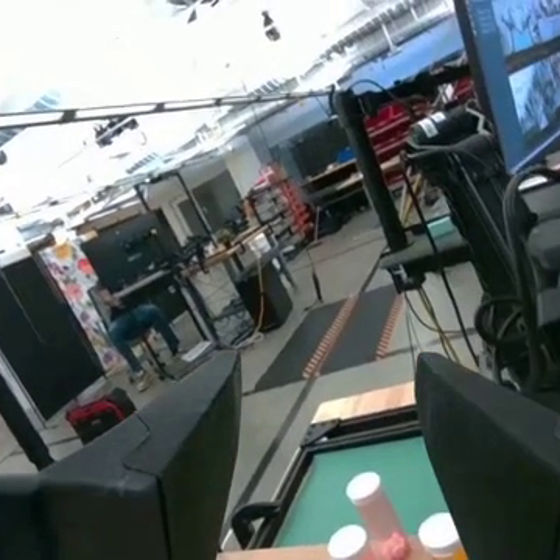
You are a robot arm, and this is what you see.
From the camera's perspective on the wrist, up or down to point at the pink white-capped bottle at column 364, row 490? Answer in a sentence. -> From the wrist cam's viewpoint, getting the tool on the pink white-capped bottle at column 364, row 490 means going down.
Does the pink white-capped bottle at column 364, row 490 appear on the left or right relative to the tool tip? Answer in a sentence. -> For alignment with the pink white-capped bottle at column 364, row 490, the direction of travel is right.
